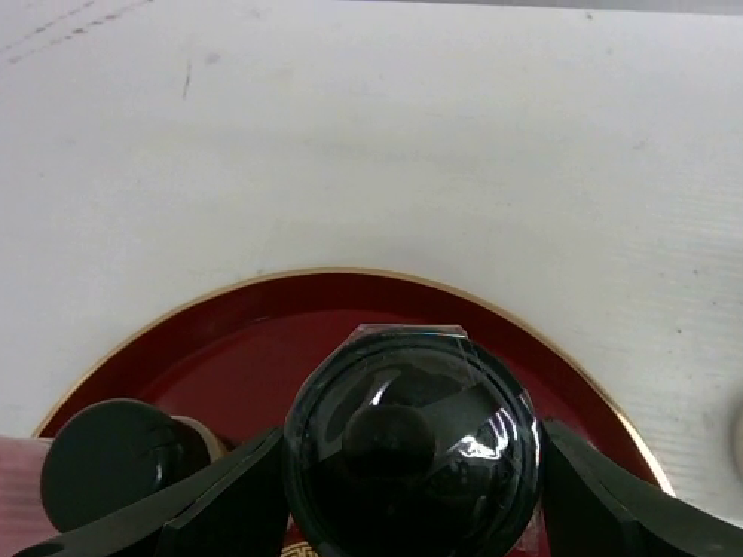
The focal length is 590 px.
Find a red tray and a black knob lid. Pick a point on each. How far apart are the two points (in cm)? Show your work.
Red tray: at (226, 363), depth ~ 27.7 cm
Black knob lid: at (121, 452), depth ~ 15.9 cm
Difference in the image plane ~ 2.7 cm
Depth difference = 27.7 - 15.9 = 11.8 cm
Total distance = sqrt(difference in the image plane**2 + depth difference**2) = sqrt(2.7**2 + 11.8**2) = 12.1 cm
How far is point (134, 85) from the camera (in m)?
0.345
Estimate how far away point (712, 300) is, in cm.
25.3
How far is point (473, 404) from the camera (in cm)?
14.2
